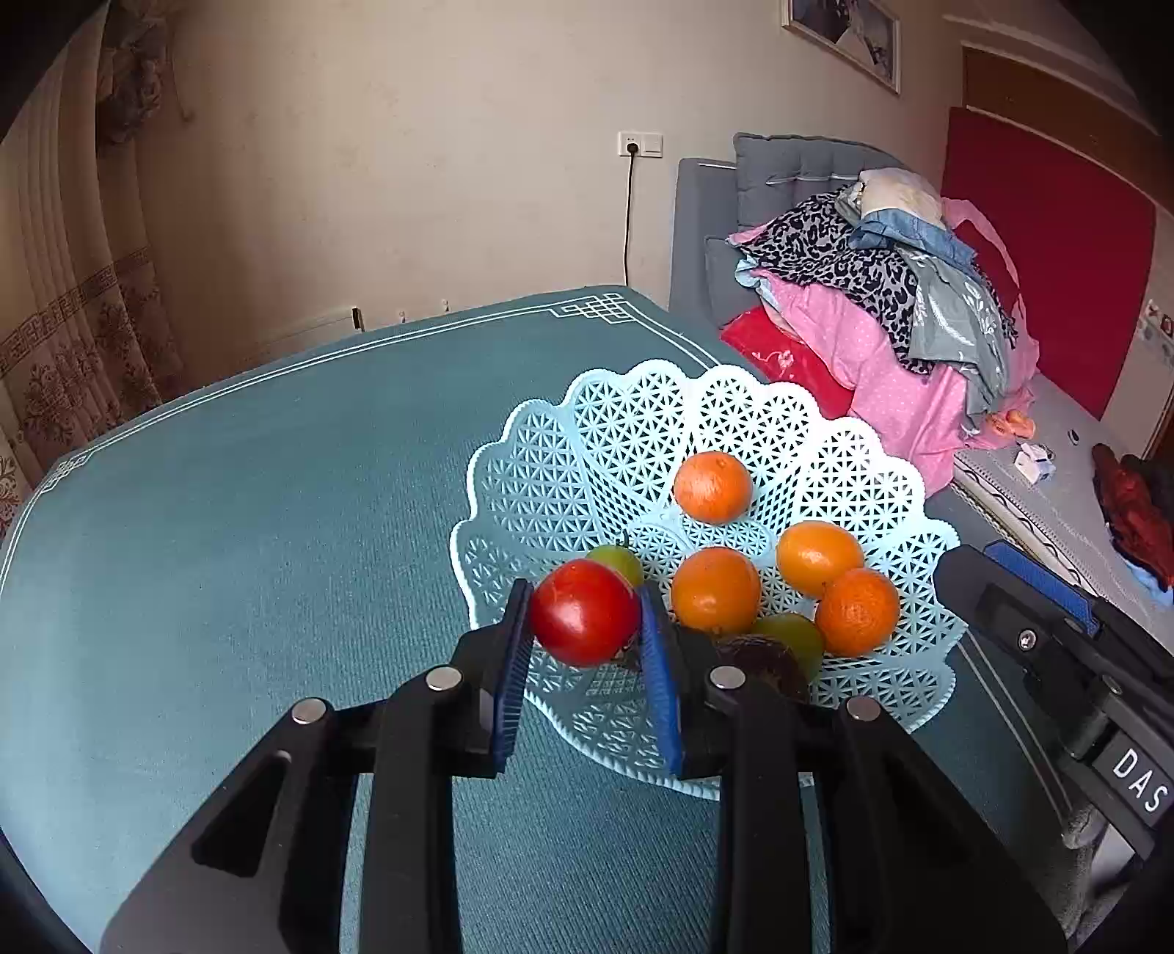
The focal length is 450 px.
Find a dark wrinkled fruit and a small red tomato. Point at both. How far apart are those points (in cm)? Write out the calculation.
Dark wrinkled fruit: pixel (760, 657), depth: about 12.6 cm
Small red tomato: pixel (585, 610), depth: about 10.6 cm
Difference in the image plane: about 6.0 cm
Depth difference = 12.6 - 10.6 = 2.0 cm
Distance = sqrt(difference in the image plane^2 + depth difference^2) = sqrt(6.0^2 + 2.0^2) = 6.3 cm
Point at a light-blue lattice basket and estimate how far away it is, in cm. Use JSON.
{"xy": [577, 475], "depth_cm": 22.7}
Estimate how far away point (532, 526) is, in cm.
19.9
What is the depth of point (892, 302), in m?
0.86
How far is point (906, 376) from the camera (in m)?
0.88
